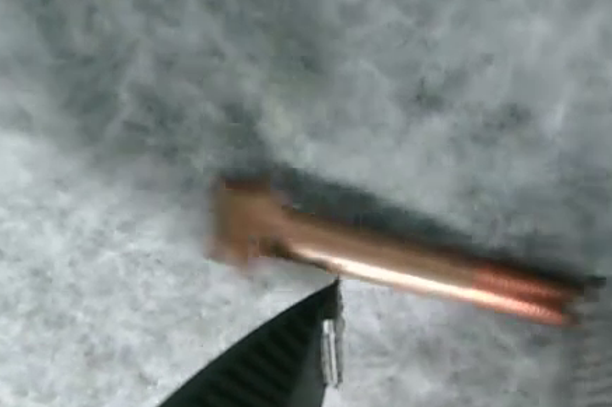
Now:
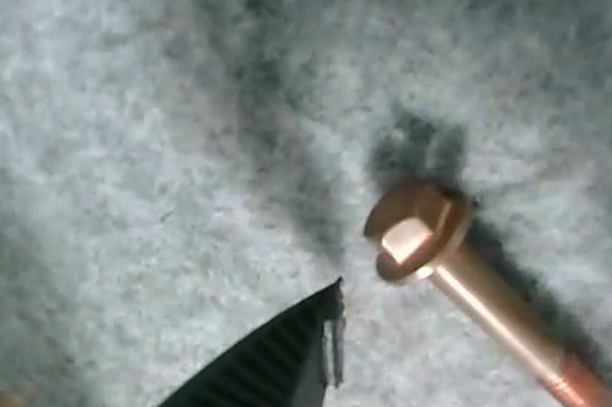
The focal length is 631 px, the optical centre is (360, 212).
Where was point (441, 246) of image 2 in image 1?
moved
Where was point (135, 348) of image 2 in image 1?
out of view
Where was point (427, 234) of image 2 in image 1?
moved
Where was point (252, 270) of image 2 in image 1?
out of view
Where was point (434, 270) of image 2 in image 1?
moved
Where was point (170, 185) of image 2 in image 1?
out of view
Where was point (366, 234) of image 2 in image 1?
moved
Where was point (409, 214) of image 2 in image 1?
moved
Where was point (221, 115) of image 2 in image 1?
out of view
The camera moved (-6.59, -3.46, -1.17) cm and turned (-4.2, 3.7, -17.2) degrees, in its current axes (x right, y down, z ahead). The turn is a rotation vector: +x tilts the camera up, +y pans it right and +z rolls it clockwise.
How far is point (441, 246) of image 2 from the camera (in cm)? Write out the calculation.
Same point in image 1: it moved, so can't triangulate
Estimated depth ≈ 11.1 cm
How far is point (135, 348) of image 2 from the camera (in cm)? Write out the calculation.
Same point in image 1: out of view, so can't triangulate
Estimated depth ≈ 14.4 cm
